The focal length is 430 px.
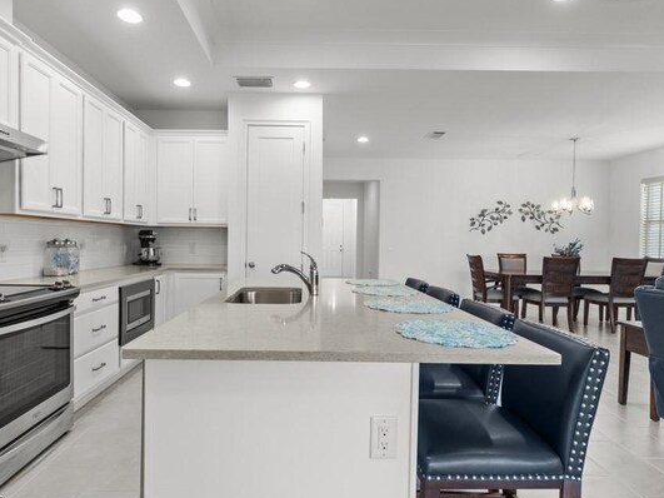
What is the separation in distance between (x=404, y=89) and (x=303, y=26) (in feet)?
4.04

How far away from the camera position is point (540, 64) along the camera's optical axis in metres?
3.78

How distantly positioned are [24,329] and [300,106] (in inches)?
123

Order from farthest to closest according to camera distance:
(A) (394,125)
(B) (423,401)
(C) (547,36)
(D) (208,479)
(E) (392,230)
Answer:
(E) (392,230), (A) (394,125), (C) (547,36), (B) (423,401), (D) (208,479)

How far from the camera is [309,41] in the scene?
3.68 metres

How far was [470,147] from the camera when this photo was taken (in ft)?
23.3

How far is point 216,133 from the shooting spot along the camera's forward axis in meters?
4.51

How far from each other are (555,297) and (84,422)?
17.6ft

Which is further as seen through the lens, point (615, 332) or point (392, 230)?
point (392, 230)

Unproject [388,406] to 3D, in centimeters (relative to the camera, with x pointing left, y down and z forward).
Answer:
(-16, 46, 126)

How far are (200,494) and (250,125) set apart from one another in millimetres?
3604

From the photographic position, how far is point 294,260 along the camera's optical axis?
426cm

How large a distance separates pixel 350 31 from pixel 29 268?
3.11 meters

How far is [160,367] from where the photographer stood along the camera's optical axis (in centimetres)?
123

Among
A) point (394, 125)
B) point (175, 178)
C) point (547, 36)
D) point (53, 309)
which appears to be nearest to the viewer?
point (53, 309)

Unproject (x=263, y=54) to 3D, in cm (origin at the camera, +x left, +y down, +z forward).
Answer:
(59, -167, 369)

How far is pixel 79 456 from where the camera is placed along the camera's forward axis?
2.25 meters

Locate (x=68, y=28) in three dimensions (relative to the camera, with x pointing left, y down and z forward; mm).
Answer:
(1902, -1590, 3044)

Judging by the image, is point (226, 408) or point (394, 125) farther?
point (394, 125)

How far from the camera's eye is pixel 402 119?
5.43m

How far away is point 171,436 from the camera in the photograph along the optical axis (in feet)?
4.01

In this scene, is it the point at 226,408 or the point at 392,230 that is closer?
the point at 226,408

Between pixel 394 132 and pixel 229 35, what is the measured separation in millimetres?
3035
